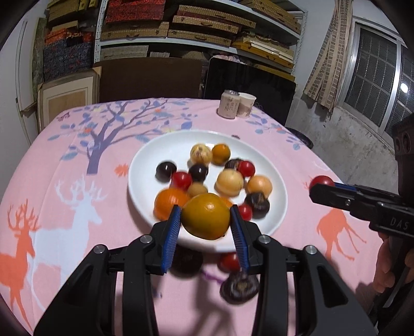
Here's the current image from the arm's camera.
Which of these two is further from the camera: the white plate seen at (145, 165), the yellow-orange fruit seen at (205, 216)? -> The white plate.
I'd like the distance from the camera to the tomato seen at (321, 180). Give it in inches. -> 4.9 in.
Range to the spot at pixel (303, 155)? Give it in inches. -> 16.5 in.
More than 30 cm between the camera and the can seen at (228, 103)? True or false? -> True.
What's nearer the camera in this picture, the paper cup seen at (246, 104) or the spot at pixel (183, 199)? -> The spot at pixel (183, 199).
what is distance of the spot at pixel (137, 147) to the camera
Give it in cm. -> 31.2 cm.
